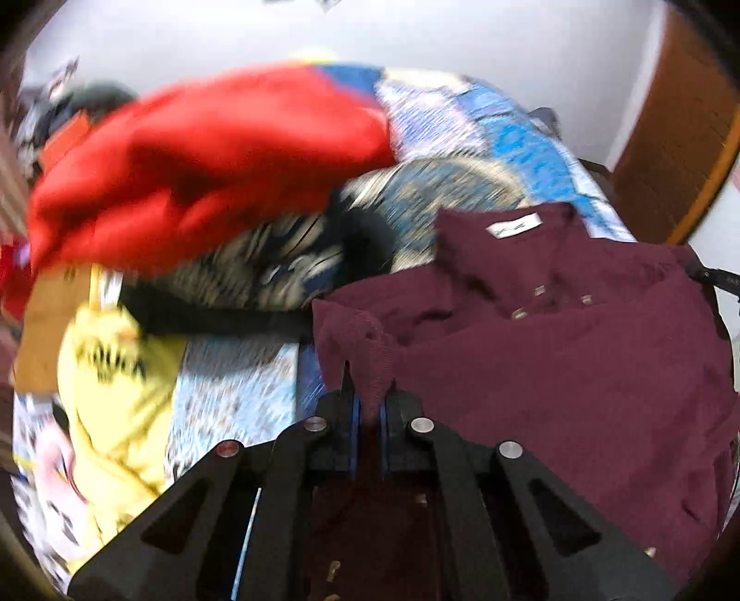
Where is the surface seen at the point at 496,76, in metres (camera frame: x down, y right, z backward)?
(-1.067, 0.604, -0.937)

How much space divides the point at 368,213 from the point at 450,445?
0.817 feet

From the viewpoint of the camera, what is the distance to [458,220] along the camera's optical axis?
8.37 inches

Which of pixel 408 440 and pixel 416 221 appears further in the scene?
pixel 416 221

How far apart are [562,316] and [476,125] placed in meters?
0.392

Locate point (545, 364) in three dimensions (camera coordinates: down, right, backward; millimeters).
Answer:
(40, 109, -149)

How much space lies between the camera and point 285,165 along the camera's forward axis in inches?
4.59

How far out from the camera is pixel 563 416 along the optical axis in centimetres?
12.7

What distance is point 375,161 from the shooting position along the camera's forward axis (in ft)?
0.442

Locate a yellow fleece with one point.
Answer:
(115, 393)

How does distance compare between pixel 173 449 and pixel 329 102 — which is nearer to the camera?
pixel 329 102

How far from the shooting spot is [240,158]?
10.4cm

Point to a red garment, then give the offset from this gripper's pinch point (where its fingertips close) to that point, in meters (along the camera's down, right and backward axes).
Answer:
[207,157], offset (-0.095, -0.069, 0.036)

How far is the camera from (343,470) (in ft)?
0.201

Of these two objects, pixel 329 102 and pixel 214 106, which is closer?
pixel 214 106

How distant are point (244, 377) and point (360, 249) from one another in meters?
0.152

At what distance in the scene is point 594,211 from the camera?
0.378 meters

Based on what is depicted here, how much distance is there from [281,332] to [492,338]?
151mm

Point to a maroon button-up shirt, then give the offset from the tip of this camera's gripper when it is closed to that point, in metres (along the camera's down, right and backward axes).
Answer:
(555, 370), offset (0.009, 0.116, -0.015)

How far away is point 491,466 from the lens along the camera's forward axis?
58mm
